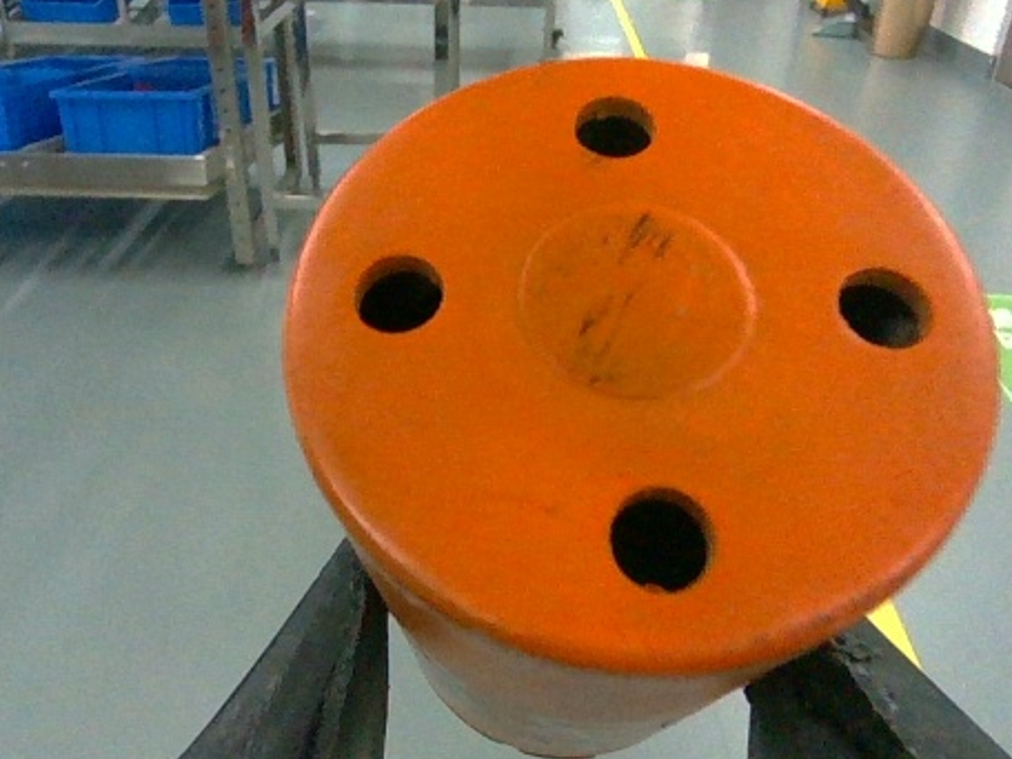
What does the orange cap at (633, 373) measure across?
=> roughly 4.9 centimetres
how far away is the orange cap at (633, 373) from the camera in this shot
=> roughly 6.5 centimetres
